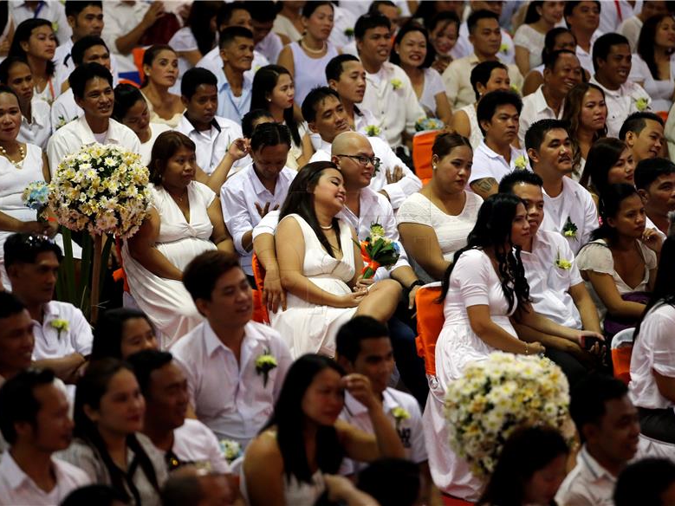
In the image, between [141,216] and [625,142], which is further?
[625,142]

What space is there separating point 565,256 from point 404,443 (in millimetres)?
3398

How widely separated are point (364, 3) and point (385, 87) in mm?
3829

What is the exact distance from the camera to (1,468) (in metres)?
7.00

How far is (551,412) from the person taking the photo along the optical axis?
7.87 m

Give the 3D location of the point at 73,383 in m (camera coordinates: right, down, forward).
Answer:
(-1.00, 0.49, 8.87)

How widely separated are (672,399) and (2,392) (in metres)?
3.38

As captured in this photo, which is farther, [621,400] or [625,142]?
[625,142]

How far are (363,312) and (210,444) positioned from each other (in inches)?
97.9

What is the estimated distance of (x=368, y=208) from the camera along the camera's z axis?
38.6 feet

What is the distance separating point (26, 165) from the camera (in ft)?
38.5

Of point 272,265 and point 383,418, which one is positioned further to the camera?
point 272,265

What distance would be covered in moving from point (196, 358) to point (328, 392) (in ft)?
3.46

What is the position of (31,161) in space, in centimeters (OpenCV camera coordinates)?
(-154, -46, 1180)

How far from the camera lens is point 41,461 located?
7.02 m

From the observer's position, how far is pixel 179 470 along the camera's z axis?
7335 millimetres

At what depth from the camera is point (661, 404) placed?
9572 mm

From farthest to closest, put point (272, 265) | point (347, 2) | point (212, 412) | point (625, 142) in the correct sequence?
point (347, 2), point (625, 142), point (272, 265), point (212, 412)

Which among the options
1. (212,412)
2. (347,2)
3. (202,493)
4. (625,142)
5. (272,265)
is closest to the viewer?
(202,493)

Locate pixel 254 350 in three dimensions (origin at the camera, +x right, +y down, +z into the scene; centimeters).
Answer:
(-30, 35, 852)

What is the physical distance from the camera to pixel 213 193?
39.4 feet

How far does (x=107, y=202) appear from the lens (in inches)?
409

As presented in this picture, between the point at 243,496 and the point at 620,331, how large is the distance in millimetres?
3618
